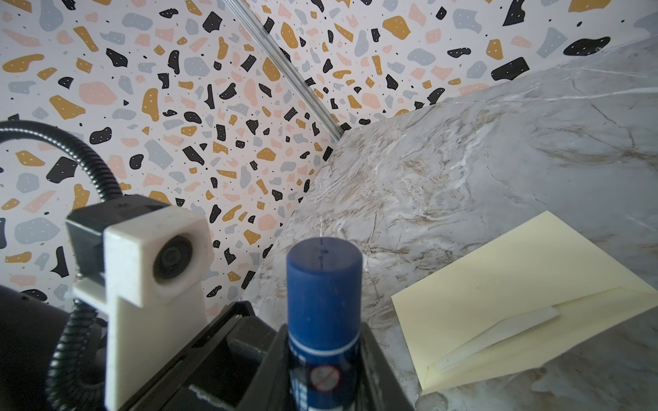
how far away is the pale yellow envelope from the gripper's fingertips in x, y and z? use centimetres and camera axes x right, y up, z backward, measuring from the fingertips.

(21.4, -3.4, -16.1)

xyz of the white strip relative to the camera, in centimetres, axes x right, y up, z backward.

(18.4, -12.8, -24.1)

